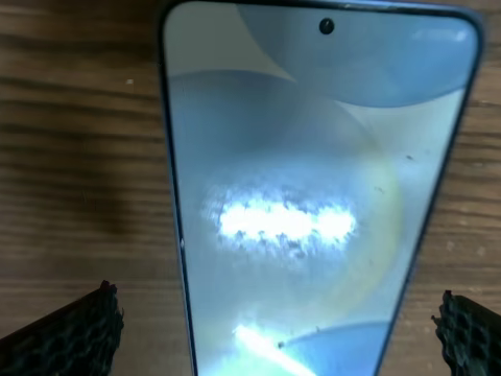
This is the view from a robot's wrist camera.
tool tip to the phone seen at x=315, y=88 along axis = 2.1 cm
end effector lateral offset to the phone seen at x=315, y=88 = Right 1.0 cm
